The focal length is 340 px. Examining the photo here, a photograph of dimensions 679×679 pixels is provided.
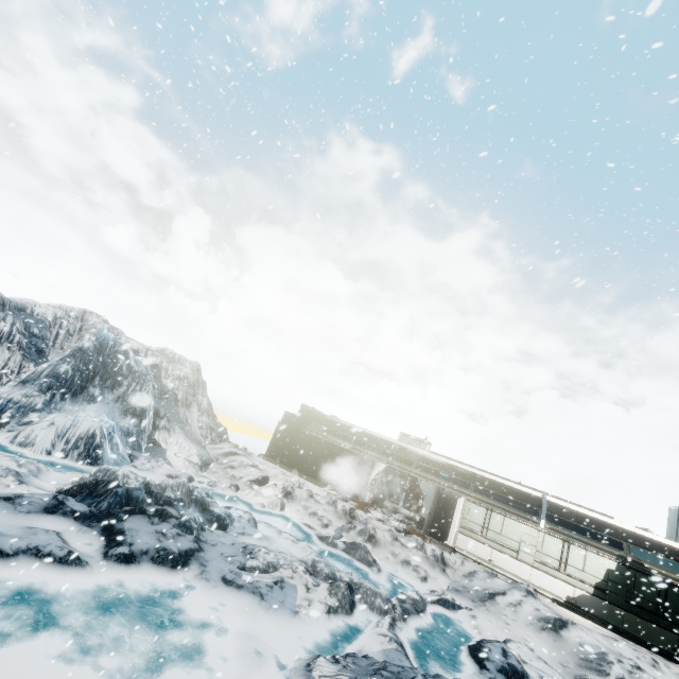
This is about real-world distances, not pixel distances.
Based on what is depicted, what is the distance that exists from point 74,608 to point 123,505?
3348 mm

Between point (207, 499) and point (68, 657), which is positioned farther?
point (207, 499)

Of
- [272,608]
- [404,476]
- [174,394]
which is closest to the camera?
[272,608]

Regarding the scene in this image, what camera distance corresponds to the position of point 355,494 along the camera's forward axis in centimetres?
2156

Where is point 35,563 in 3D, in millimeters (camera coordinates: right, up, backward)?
(-6106, -4508, -6820)

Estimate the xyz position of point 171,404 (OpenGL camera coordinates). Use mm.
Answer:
(-11090, -4303, -22391)

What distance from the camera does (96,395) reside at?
1730 cm

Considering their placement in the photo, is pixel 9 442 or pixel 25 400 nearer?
pixel 9 442

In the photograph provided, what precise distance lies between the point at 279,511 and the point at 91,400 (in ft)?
35.7

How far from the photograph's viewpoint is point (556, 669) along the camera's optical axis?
1116 cm

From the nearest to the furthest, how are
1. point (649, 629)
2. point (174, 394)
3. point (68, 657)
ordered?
point (68, 657) < point (649, 629) < point (174, 394)

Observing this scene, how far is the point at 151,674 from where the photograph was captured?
225 inches

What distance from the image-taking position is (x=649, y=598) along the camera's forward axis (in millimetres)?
14898

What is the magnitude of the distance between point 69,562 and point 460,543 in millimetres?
18026

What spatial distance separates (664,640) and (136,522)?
69.8ft

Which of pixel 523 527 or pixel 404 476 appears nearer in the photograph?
pixel 523 527

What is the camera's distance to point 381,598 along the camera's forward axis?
35.0 ft

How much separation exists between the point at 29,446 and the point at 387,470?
26.2 m

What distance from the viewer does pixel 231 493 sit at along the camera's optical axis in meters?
16.8

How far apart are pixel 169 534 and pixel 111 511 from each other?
1681 mm

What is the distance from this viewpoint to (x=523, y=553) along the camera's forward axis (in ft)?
56.7

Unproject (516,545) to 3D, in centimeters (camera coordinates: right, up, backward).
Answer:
(913, -1067, -1755)

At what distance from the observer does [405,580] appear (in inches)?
561
